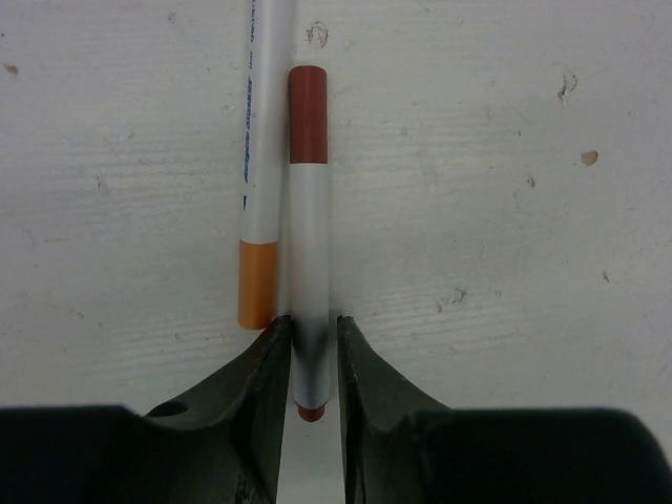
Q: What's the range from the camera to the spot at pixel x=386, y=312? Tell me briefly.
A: 0.154 meters.
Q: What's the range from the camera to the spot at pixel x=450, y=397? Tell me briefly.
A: 0.163 meters.
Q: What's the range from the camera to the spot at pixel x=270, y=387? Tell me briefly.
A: 0.092 meters.
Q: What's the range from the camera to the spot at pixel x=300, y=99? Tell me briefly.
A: 0.131 meters.
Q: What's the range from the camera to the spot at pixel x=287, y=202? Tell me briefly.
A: 0.141 meters.
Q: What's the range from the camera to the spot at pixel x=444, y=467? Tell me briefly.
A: 0.032 meters.
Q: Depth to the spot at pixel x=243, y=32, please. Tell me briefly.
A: Looks like 0.133 meters.
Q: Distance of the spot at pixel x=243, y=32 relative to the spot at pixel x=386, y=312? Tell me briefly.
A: Just about 0.108 meters.
